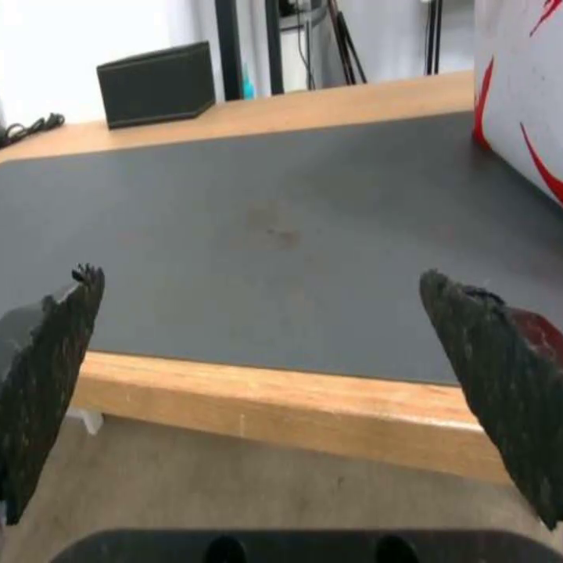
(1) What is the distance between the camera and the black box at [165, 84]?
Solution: Approximately 73.2 cm.
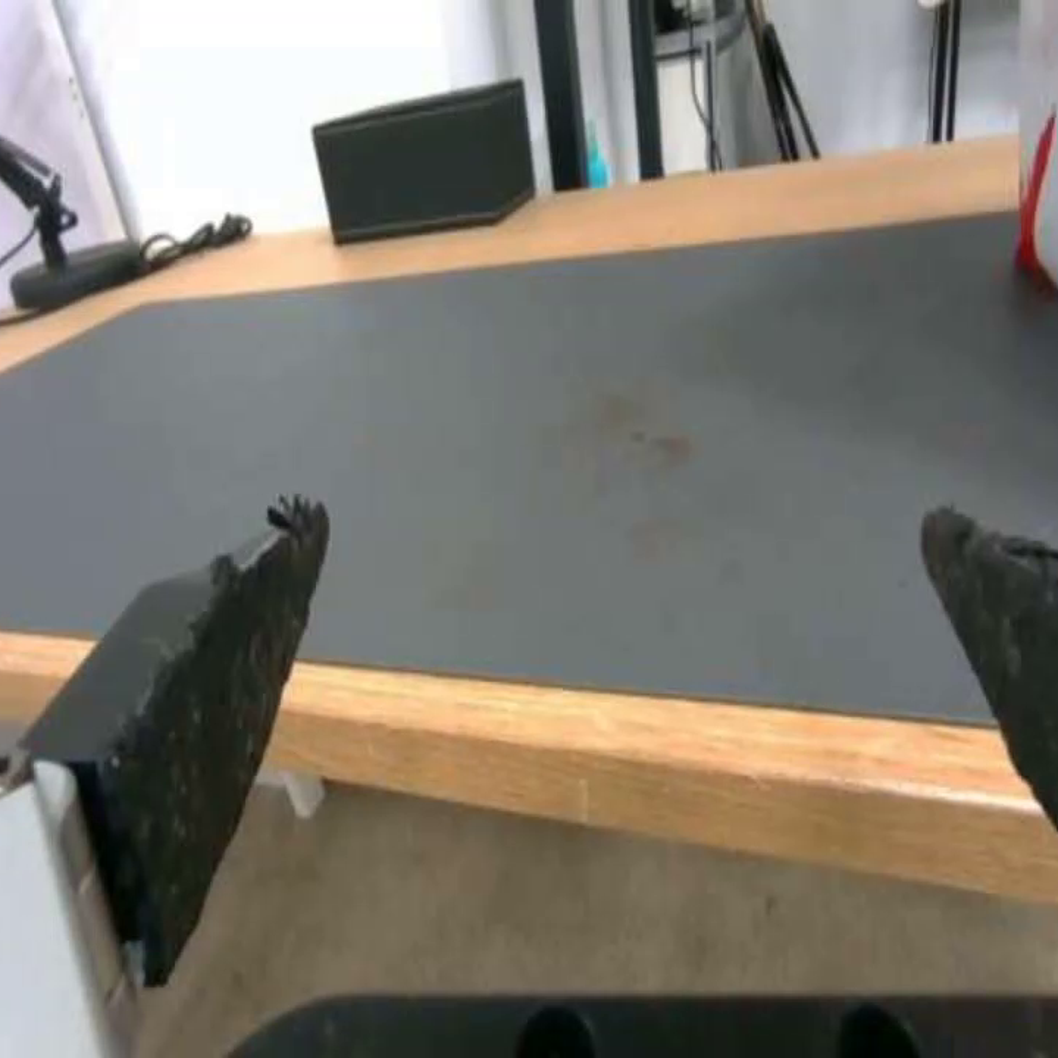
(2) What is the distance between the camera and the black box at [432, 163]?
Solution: Approximately 73.7 cm.
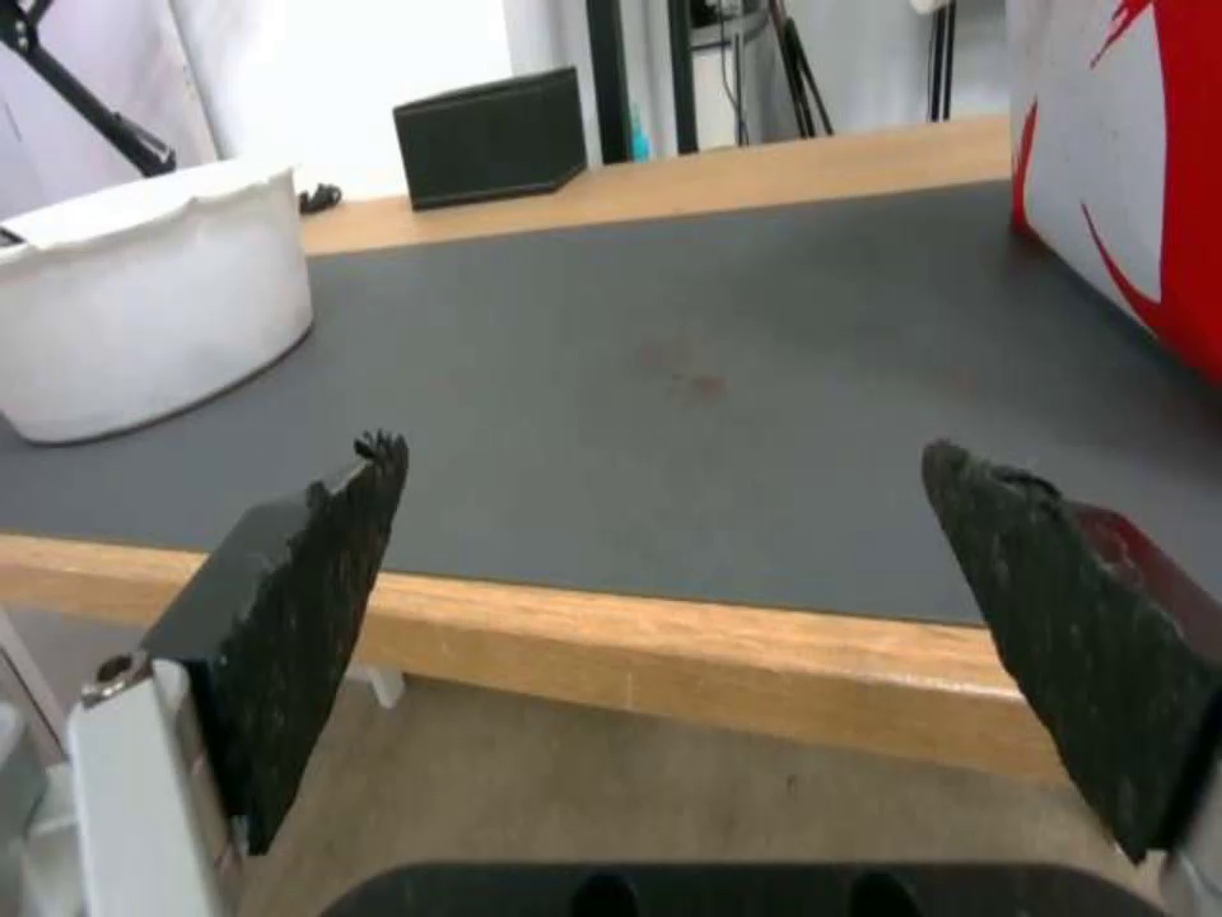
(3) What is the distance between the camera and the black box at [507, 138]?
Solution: Approximately 73.1 cm.
